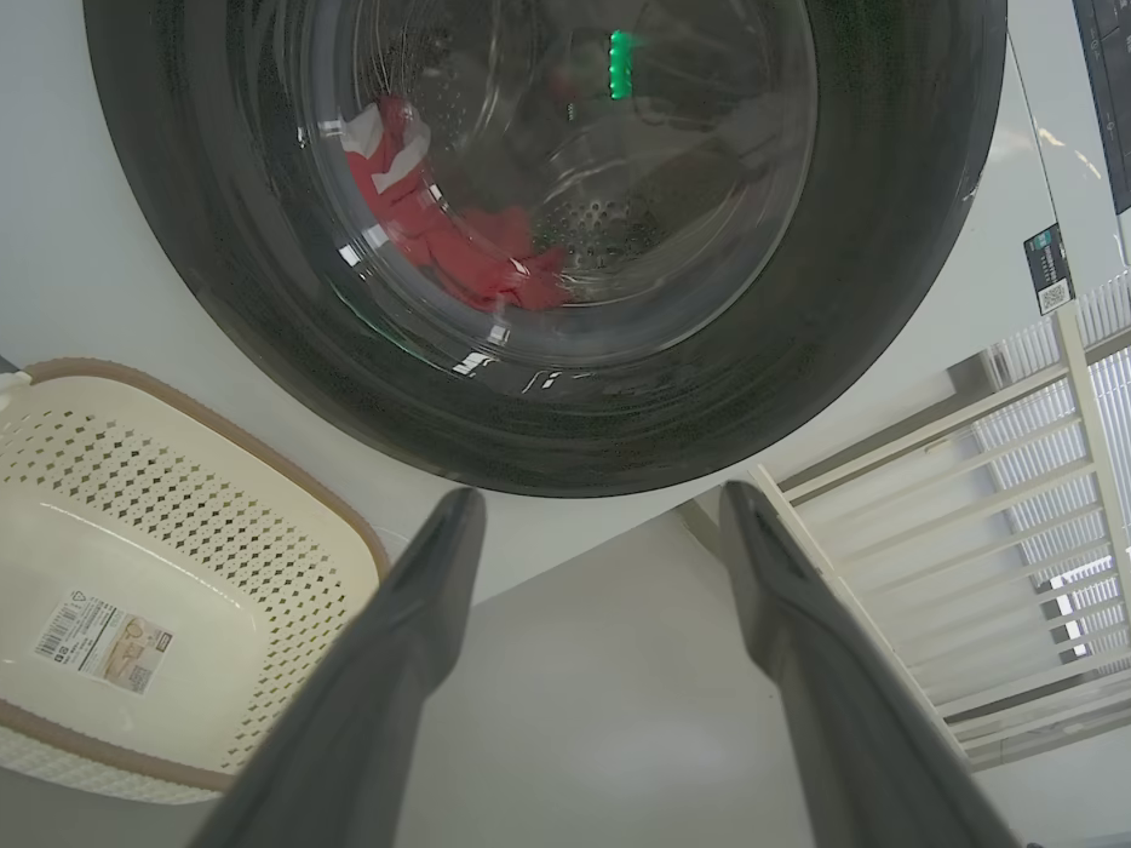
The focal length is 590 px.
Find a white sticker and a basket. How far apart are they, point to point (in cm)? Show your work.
White sticker: at (102, 640), depth ≈ 43.0 cm
Basket: at (113, 573), depth ≈ 45.7 cm
Offset in the image plane ≈ 4.7 cm
Depth offset = 45.7 − 43.0 = 2.7 cm
Straight-line distance = √(offset in the image plane² + depth offset²) = √(4.7² + 2.7²) = 5.4 cm
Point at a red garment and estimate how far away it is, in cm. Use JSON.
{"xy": [478, 250], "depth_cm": 45.7}
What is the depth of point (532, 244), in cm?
46.2
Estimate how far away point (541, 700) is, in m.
0.834
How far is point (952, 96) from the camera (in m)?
0.305
